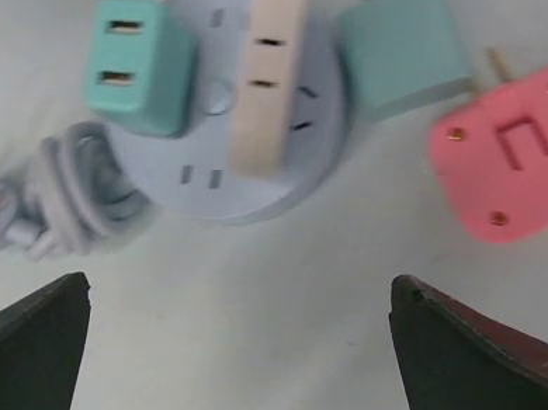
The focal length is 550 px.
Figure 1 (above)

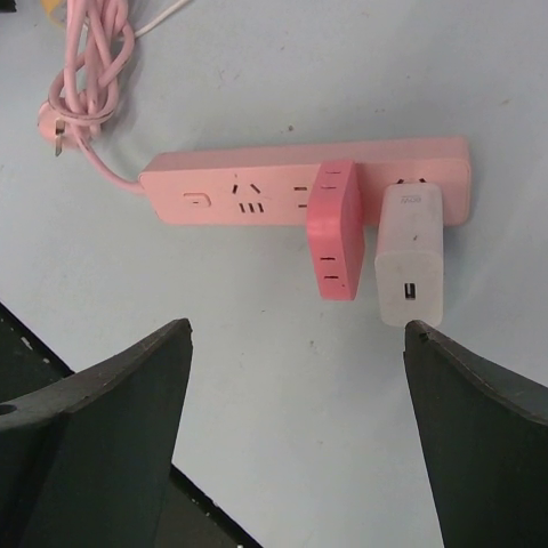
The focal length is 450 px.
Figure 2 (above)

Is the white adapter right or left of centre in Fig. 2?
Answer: right
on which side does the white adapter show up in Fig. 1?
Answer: left
